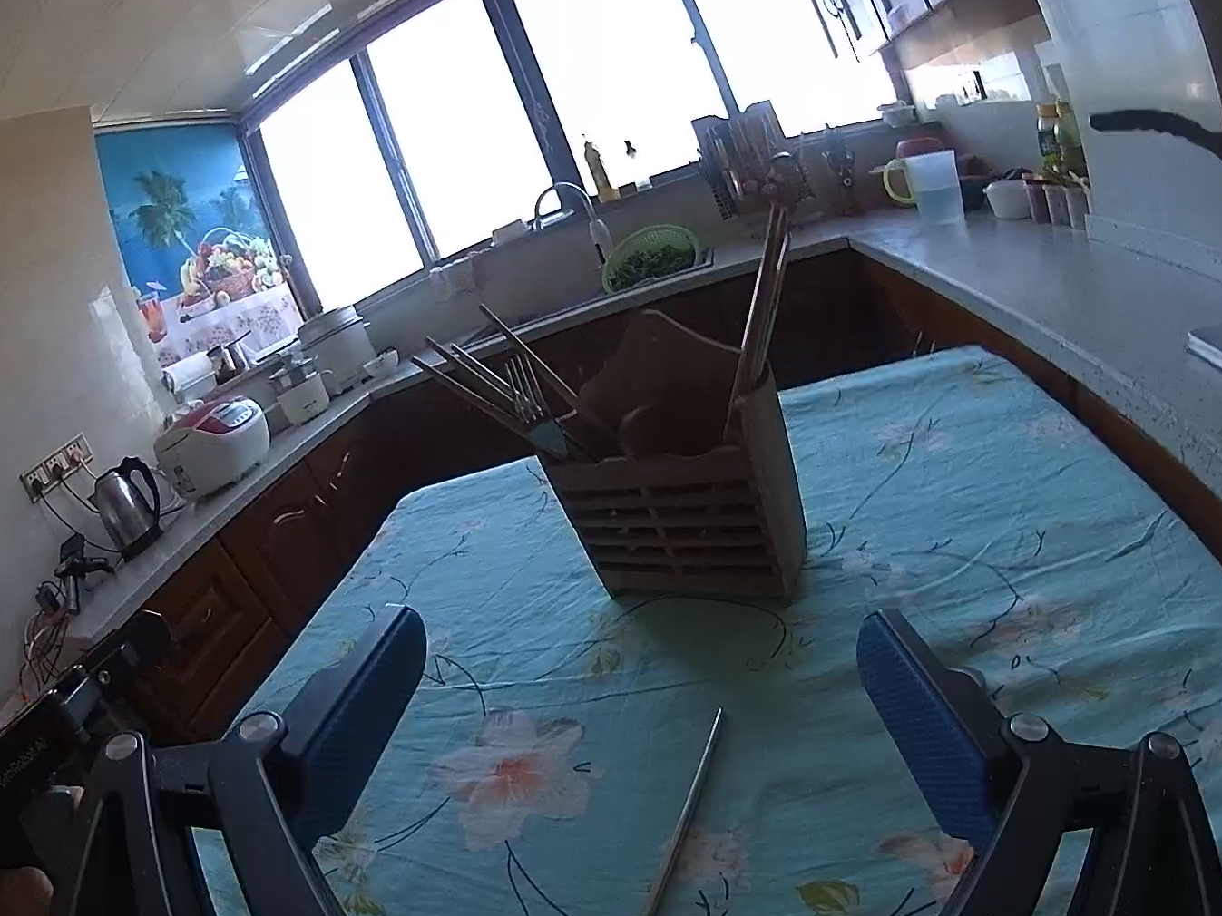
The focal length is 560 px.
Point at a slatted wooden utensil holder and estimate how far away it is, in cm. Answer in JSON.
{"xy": [717, 521], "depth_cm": 31.3}
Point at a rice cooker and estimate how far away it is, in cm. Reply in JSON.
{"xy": [218, 439], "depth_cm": 103.4}
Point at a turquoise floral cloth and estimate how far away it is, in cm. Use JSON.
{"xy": [495, 861], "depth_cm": 21.6}
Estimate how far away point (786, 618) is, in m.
0.31
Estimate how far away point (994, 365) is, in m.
0.47
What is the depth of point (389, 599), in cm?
48.9
